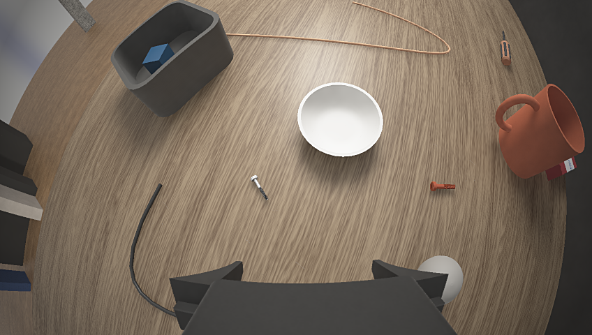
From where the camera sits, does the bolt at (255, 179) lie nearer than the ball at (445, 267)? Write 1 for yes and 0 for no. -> 0
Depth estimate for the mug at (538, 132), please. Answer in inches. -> 5.6 in.
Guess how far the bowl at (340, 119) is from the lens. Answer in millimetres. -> 230 mm.
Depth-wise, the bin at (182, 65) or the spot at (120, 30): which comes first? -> The bin at (182, 65).
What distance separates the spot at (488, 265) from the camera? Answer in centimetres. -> 17.1 cm.
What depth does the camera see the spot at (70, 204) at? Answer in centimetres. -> 23.0 cm.
